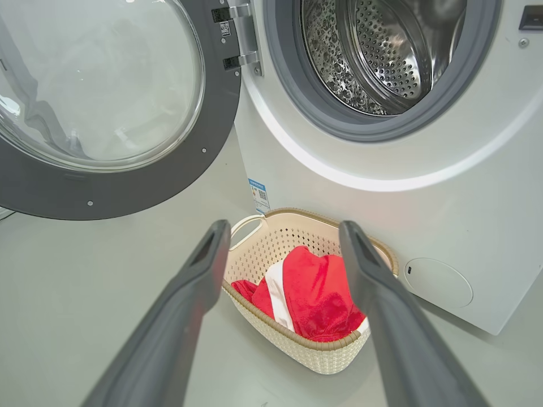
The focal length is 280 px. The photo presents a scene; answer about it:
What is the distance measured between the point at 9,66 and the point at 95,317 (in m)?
0.495

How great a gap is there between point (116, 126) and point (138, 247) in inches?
18.36

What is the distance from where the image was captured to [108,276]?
66.9 cm

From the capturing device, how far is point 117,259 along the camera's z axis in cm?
71.5

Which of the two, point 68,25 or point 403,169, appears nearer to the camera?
point 68,25

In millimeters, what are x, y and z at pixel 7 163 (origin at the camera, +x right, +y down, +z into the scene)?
(-319, -48, 323)

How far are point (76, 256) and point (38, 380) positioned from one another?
32.9 cm

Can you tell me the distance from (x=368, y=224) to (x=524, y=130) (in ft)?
0.816

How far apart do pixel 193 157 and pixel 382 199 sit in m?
0.307

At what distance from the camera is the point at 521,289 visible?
13.01 inches

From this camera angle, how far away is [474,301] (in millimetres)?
393

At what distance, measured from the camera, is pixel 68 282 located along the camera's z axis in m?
0.662

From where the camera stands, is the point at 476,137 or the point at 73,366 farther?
the point at 73,366

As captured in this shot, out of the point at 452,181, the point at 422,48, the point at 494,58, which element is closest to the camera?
the point at 494,58

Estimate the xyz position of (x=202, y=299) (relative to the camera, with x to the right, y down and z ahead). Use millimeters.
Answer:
(-19, 26, 76)

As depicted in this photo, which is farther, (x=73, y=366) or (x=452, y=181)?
(x=73, y=366)

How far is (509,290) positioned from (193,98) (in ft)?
1.645

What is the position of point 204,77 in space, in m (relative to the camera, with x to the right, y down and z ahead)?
(-0.100, -0.188, 0.410)

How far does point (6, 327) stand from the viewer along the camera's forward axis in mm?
579

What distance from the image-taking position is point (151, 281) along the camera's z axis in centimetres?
63.9

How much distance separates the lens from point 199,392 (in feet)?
1.419

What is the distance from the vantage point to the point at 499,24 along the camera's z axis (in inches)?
9.26

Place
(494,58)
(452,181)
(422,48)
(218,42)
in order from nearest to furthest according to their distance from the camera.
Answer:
(494,58) → (452,181) → (218,42) → (422,48)
